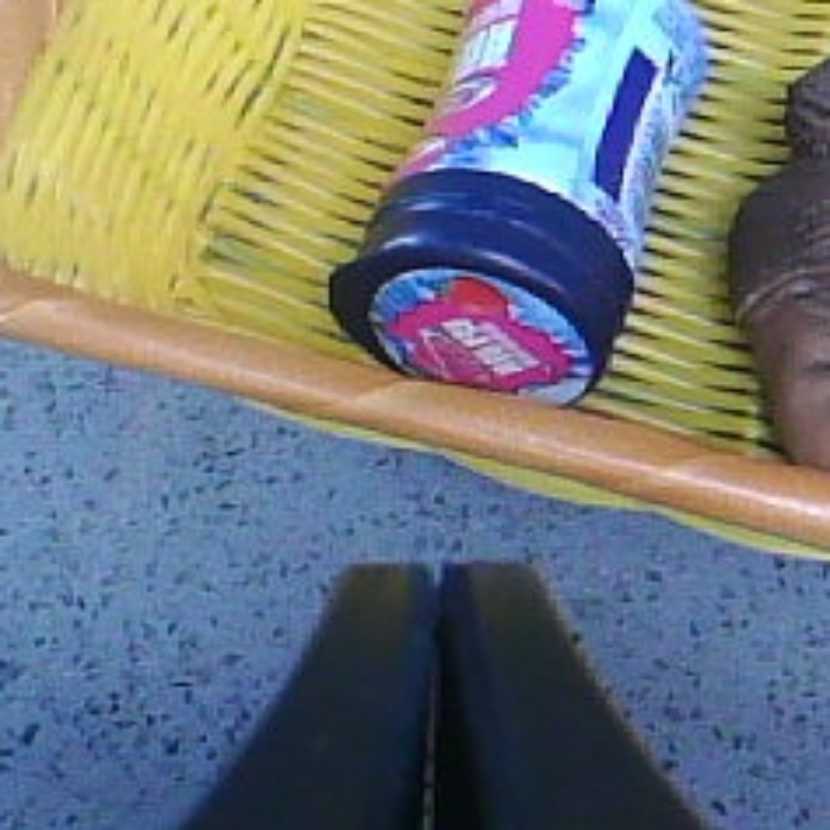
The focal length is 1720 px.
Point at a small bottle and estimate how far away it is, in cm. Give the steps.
Position in the image: (488, 278)
Endpoints: (433, 123), (643, 228)
Size in pixels = sqrt((643 - 433)^2 + (228 - 123)^2) = 235 px
Real size ≈ 4.1 cm
Depth = focal length * real size / size in pixels = 1720 * 4.1 / 235 = 30.0 cm
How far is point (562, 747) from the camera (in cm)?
8.8
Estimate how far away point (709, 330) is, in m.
0.33
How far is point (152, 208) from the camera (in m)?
0.31
